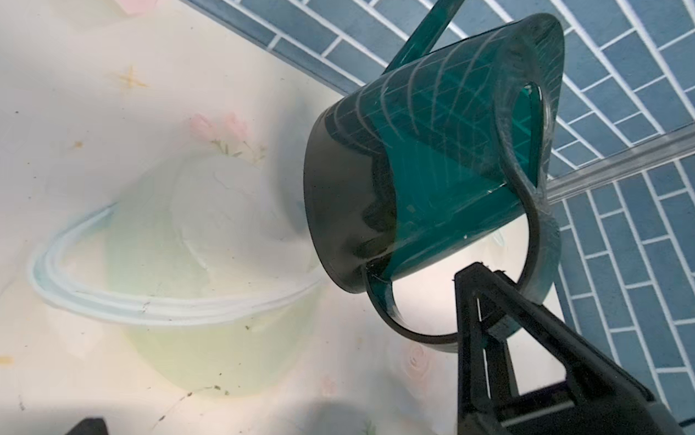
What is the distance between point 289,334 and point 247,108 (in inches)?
8.32

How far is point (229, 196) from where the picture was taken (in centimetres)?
31.7

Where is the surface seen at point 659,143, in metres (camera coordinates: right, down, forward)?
(0.508, -0.118, 0.718)

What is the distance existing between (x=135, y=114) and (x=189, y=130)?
46 millimetres

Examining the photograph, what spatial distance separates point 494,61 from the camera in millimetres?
222

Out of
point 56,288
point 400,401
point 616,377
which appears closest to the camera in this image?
point 616,377

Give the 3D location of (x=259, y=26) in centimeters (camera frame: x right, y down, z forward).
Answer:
(-10.5, -20.7, 41.4)

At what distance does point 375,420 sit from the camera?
0.355 m

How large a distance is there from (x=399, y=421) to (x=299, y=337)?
13.6 centimetres

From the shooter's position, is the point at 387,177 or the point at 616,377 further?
the point at 387,177

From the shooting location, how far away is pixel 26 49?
0.234 meters

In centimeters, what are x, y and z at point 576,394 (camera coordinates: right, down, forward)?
(8.4, 6.2, 15.8)

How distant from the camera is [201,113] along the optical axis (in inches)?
12.78

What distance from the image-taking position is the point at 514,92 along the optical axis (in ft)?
0.751

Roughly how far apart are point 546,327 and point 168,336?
22.4 centimetres

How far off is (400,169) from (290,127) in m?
0.199

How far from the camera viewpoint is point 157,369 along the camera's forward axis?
235mm

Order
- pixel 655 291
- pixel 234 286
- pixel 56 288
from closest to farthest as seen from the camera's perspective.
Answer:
pixel 56 288, pixel 234 286, pixel 655 291

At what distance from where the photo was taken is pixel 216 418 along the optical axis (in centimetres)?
25.3

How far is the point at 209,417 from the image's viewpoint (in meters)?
0.250

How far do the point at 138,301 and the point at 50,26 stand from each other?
0.214 meters

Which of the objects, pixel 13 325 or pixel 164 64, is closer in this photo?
pixel 13 325

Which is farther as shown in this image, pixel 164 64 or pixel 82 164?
pixel 164 64
